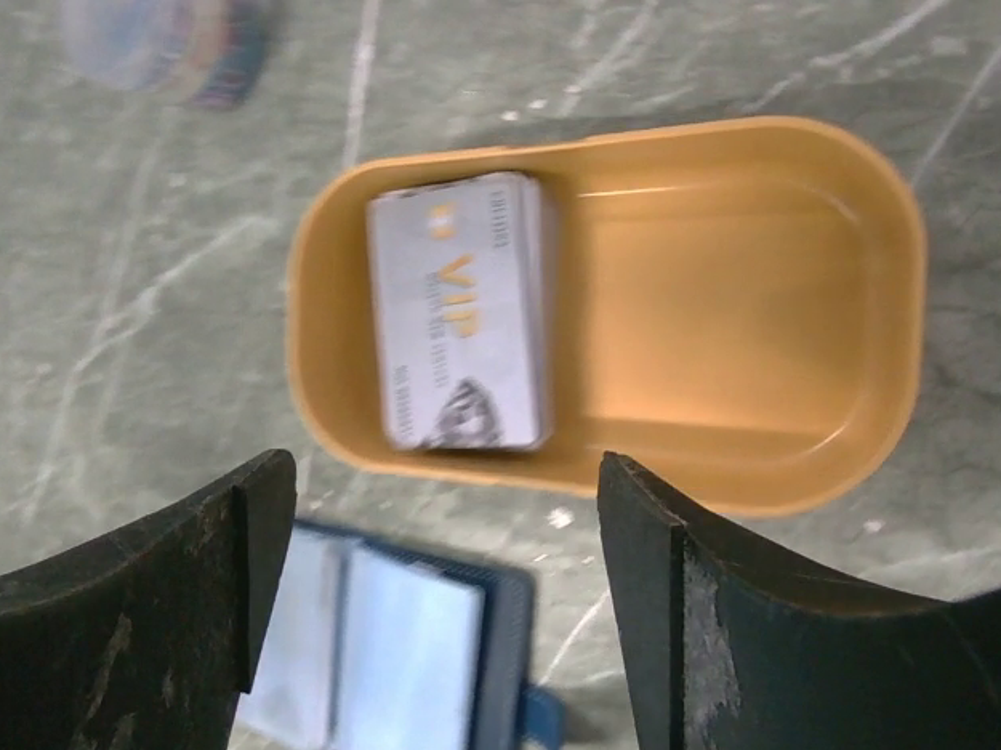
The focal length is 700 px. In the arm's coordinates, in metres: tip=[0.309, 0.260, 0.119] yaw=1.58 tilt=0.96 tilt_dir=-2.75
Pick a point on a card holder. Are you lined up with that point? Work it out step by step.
Card holder: pixel (391, 688)
Spot straight below the gripper: (595, 434)
Error right in the picture ≈ -0.079 m
Error up in the picture ≈ -0.101 m
Picture right, in the arm's axes = (cos(yaw), sin(yaw)) = (cos(1.58), sin(1.58)) = (-0.009, 1.000)
Picture up, in the arm's axes = (-sin(yaw), cos(yaw)) = (-1.000, -0.009)
Move = error right × picture right + error up × picture up = -0.079 × (-0.009, 1.000) + (-0.101) × (-1.000, -0.009) = (0.102, -0.078) m
Target = tip + move = (0.309, 0.260) + (0.102, -0.078) = (0.411, 0.182) m
Length of the move = √(0.102² + (-0.078)²) = 0.128 m
Lined up (within 0.02 m)? 0.128 ≥ 0.02, so no
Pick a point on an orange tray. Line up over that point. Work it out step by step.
Orange tray: pixel (740, 292)
Spot straight below the gripper: (595, 434)
Error right in the picture ≈ 0.046 m
Error up in the picture ≈ 0.047 m
Picture right, in the arm's axes = (cos(yaw), sin(yaw)) = (cos(1.58), sin(1.58)) = (-0.009, 1.000)
Picture up, in the arm's axes = (-sin(yaw), cos(yaw)) = (-1.000, -0.009)
Move = error right × picture right + error up × picture up = 0.046 × (-0.009, 1.000) + 0.047 × (-1.000, -0.009) = (-0.047, 0.046) m
Target = tip + move = (0.309, 0.260) + (-0.047, 0.046) = (0.262, 0.306) m
Length of the move = √((-0.047)² + 0.046²) = 0.066 m
Lined up already (within 0.02 m)? 0.066 ≥ 0.02, so no
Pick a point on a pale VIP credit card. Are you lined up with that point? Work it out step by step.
Pale VIP credit card: pixel (457, 233)
Spot straight below the gripper: (595, 434)
Error right in the picture ≈ -0.038 m
Error up in the picture ≈ 0.067 m
Picture right, in the arm's axes = (cos(yaw), sin(yaw)) = (cos(1.58), sin(1.58)) = (-0.009, 1.000)
Picture up, in the arm's axes = (-sin(yaw), cos(yaw)) = (-1.000, -0.009)
Move = error right × picture right + error up × picture up = -0.038 × (-0.009, 1.000) + 0.067 × (-1.000, -0.009) = (-0.067, -0.039) m
Target = tip + move = (0.309, 0.260) + (-0.067, -0.039) = (0.242, 0.221) m
Length of the move = √((-0.067)² + (-0.039)²) = 0.078 m
Lined up (within 0.02 m)? 0.078 ≥ 0.02, so no
